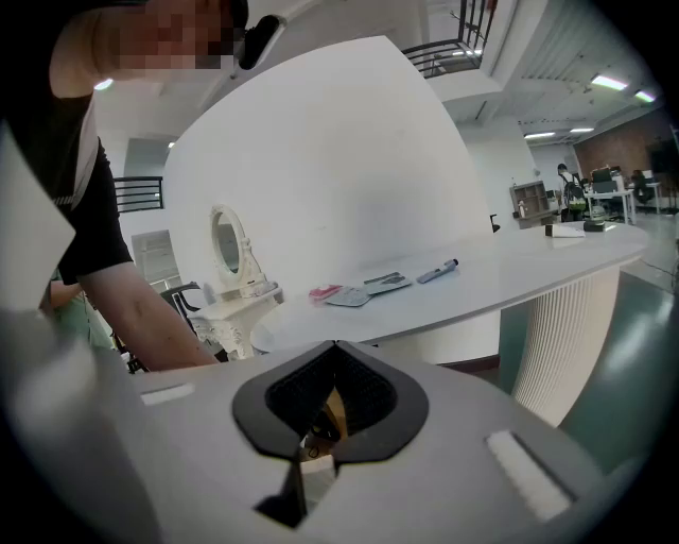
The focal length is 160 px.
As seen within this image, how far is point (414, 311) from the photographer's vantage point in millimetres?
253

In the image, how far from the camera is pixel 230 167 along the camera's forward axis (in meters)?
1.036

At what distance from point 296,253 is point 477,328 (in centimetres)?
106.1

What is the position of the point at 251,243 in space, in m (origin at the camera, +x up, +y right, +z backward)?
(0.177, -0.649, -1.107)

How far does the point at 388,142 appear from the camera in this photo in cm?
60.3

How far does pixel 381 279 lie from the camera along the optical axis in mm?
479

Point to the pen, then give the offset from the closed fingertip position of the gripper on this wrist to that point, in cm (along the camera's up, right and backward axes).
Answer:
[437,273], offset (3.9, 24.2, -24.1)

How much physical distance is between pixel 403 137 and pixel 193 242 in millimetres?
2361

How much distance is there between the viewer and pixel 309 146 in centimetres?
75.3

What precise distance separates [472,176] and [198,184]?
229.6cm

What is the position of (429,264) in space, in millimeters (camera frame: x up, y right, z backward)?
(11, 282, -464)

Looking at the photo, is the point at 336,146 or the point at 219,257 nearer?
the point at 336,146

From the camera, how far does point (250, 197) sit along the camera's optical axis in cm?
101.1

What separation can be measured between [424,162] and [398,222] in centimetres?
29.3

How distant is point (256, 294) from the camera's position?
962 millimetres

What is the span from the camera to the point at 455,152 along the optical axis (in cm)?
50.0

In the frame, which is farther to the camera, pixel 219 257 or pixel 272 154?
pixel 219 257
